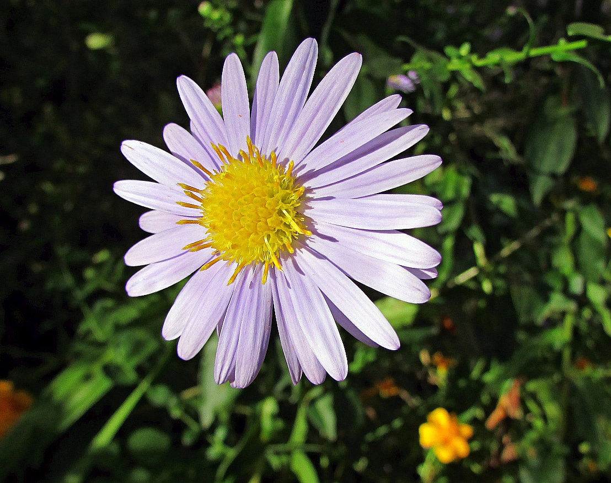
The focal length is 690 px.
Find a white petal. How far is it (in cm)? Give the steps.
Position in the image: (373, 214)
Edge pixels: (305, 210), (440, 217)
Apparent size = sqrt((440 - 305)^2 + (217 - 210)^2) = 135 px
True size ≈ 1.5 cm
Distance from the camera = focal length * true size / apparent size = 690 * 1.5 / 135 = 7.7 cm
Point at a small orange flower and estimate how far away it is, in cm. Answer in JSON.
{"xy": [445, 436], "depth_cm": 12.3}
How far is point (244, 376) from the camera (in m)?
0.082
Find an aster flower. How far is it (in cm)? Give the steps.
Position in the image: (280, 219)
Edge pixels: (239, 385), (315, 41)
Apparent size = sqrt((315 - 239)^2 + (385 - 41)^2) = 352 px
True size ≈ 4.3 cm
Distance from the camera = focal length * true size / apparent size = 690 * 4.3 / 352 = 8.4 cm
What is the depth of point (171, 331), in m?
0.086
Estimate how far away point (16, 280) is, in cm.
15.8
